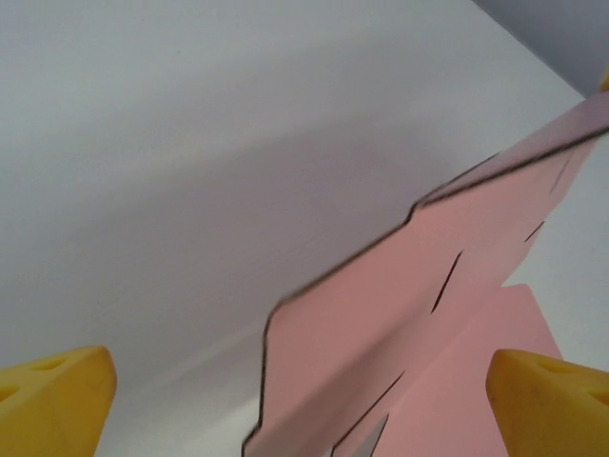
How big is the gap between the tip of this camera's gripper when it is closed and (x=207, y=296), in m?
0.18

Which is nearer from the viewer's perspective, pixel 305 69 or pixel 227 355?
pixel 227 355

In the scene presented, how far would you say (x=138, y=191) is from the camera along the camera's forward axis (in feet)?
0.95

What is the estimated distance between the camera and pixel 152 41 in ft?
1.24

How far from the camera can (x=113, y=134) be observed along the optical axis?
31.0 cm

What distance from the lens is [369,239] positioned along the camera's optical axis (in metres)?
0.33

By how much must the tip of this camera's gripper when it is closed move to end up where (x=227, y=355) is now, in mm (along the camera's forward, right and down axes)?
(153, -50, 49)

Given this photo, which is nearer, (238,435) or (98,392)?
(98,392)

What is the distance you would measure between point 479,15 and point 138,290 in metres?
0.68

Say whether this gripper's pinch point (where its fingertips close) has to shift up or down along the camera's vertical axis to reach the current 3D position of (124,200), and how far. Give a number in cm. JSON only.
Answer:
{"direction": "up", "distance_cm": 5.6}

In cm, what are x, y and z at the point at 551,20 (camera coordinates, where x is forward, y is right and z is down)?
(61.4, 41.6, -34.6)

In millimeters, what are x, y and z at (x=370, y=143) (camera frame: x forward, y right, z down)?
(387, 72, -88)

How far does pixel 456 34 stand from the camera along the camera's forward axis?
0.56 metres

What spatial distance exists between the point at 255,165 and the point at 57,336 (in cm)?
19.5

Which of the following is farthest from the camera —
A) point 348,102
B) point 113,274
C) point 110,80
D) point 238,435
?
point 348,102

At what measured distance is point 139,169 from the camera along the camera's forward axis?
300 mm

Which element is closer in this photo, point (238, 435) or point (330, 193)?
point (238, 435)

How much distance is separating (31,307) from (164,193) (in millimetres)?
116

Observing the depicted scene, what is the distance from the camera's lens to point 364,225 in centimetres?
33.2

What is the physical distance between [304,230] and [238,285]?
0.07 meters

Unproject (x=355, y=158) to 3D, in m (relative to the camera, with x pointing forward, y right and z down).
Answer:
(0.371, 0.054, -0.069)

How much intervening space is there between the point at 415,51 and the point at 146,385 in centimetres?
50.3

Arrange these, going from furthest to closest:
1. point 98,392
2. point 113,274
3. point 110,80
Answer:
point 110,80 → point 113,274 → point 98,392

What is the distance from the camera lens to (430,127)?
42.9 centimetres

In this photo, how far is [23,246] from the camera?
246 mm

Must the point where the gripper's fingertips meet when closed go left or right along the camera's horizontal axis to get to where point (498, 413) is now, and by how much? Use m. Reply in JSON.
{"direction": "right", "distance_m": 0.046}

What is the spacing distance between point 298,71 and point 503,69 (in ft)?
1.10
